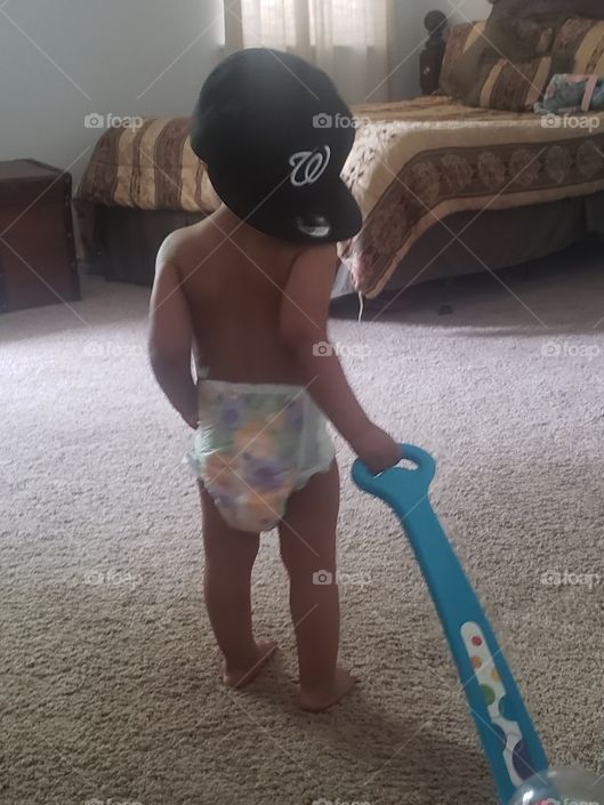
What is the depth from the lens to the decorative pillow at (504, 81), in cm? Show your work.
Edge pixels: (474, 85), (547, 84)
Actual size parallel to the image plane ≈ 28.7 cm
Size in the image = √((547 - 474)² + (85 - 84)²) = 73 px
Focal length ≈ 1090 px
Depth = focal length × actual size / size in the image = 1090 × 28.7 / 73 = 428.5 cm
